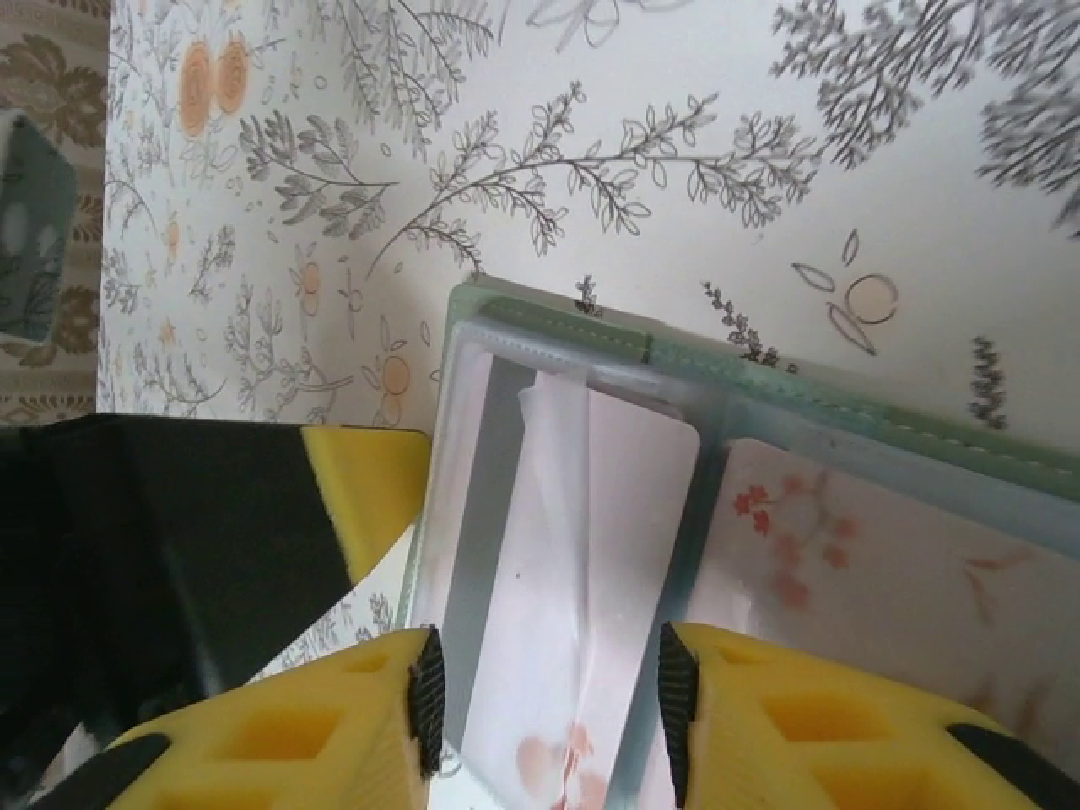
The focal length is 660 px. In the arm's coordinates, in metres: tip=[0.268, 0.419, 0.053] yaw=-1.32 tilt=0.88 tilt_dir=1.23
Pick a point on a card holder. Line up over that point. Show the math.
Card holder: at (760, 385)
Going straight down, the gripper lands at: (671, 609)
Offset right in the picture ≈ 0.013 m
Offset up in the picture ≈ 0.039 m
Picture right, in the arm's axes = (cos(yaw), sin(yaw)) = (cos(-1.32), sin(-1.32)) = (0.248, -0.969)
Picture up, in the arm's axes = (-sin(yaw), cos(yaw)) = (0.969, 0.248)
Move = offset right × picture right + offset up × picture up = 0.013 × (0.248, -0.969) + 0.039 × (0.969, 0.248) = (0.041, -0.003) m
Target = tip + move = (0.268, 0.419) + (0.041, -0.003) = (0.309, 0.416) m
Length of the move = √(0.041² + (-0.003)²) = 0.041 m
Lined up already (within 0.02 m)? 0.041 ≥ 0.02, so no
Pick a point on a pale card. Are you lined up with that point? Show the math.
Pale card: at (583, 559)
Going straight down, the gripper lands at: (671, 609)
Offset right in the picture ≈ -0.012 m
Offset up in the picture ≈ 0.008 m
Picture right, in the arm's axes = (cos(yaw), sin(yaw)) = (cos(-1.32), sin(-1.32)) = (0.248, -0.969)
Picture up, in the arm's axes = (-sin(yaw), cos(yaw)) = (0.969, 0.248)
Move = offset right × picture right + offset up × picture up = -0.012 × (0.248, -0.969) + 0.008 × (0.969, 0.248) = (0.005, 0.014) m
Target = tip + move = (0.268, 0.419) + (0.005, 0.014) = (0.273, 0.433) m
Length of the move = √(0.005² + 0.014²) = 0.015 m
Lined up (within 0.02 m)? 0.015 < 0.02, so yes
